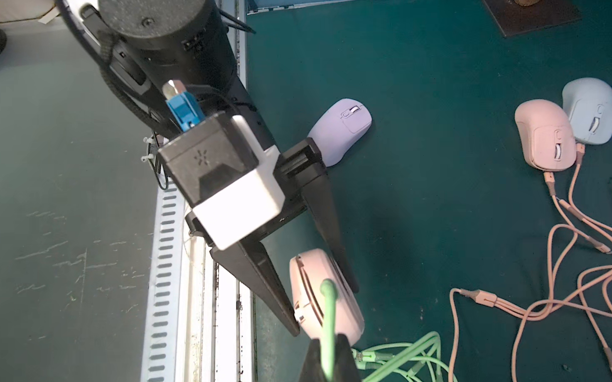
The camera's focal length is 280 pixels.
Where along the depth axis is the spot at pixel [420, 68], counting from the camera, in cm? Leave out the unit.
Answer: 46.6
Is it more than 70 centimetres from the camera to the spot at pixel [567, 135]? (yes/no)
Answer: no
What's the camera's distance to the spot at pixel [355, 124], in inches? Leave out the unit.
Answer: 15.8
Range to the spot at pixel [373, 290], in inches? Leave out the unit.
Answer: 13.6
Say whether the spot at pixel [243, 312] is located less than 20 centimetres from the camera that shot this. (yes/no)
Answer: no
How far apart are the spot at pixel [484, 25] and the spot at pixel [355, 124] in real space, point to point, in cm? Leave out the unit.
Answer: 31.9
